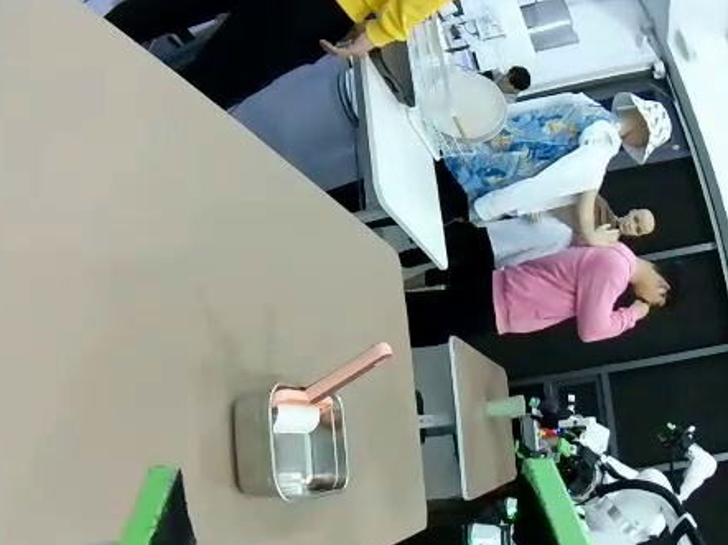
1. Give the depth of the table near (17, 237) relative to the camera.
40.1 centimeters.
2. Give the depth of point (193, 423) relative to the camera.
55.2 centimeters.
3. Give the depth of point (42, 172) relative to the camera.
43.5 centimeters.
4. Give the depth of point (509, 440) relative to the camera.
277.4 centimeters.
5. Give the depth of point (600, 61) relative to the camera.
408.1 centimeters.
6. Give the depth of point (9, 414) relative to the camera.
36.0 centimeters.
